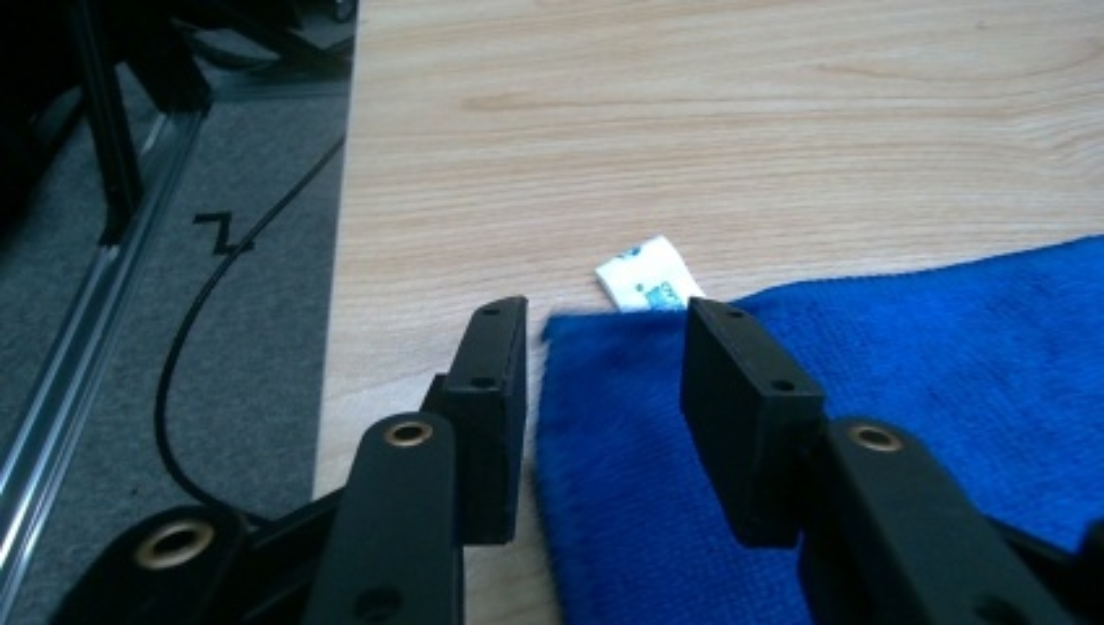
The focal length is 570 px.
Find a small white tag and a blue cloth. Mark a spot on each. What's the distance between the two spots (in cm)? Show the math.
Small white tag: at (647, 277), depth: about 14.2 cm
Blue cloth: at (956, 350), depth: about 12.6 cm
Difference in the image plane: about 6.9 cm
Depth difference = 14.2 - 12.6 = 1.6 cm
Straight-line distance = sqrt(difference in the image plane^2 + depth difference^2) = sqrt(6.9^2 + 1.6^2) = 7.1 cm
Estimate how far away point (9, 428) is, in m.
0.791
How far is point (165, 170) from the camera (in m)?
1.044
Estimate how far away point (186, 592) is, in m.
0.049
